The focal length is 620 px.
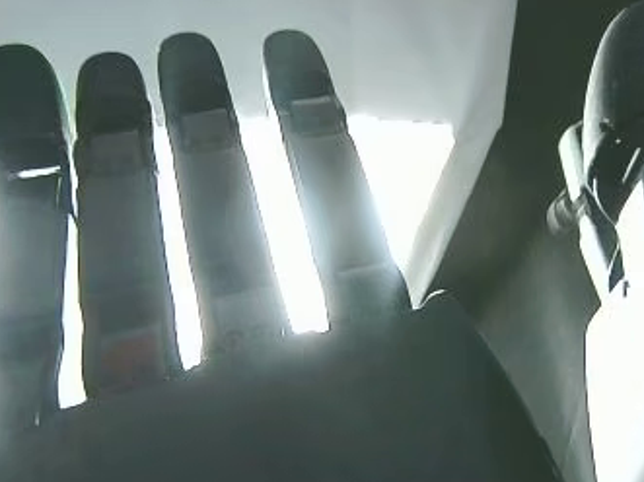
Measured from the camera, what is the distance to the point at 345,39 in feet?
1.738

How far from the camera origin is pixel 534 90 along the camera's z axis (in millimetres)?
695

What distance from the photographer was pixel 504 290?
0.869 metres

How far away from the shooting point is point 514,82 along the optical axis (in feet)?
2.201

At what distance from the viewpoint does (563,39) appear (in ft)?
2.260

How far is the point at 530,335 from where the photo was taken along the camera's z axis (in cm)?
88.0

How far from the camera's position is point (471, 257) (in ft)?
2.584

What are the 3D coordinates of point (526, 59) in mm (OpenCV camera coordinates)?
(224, -200, 667)

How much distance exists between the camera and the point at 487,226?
2.524 ft

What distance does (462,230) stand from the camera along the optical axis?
2.436 feet
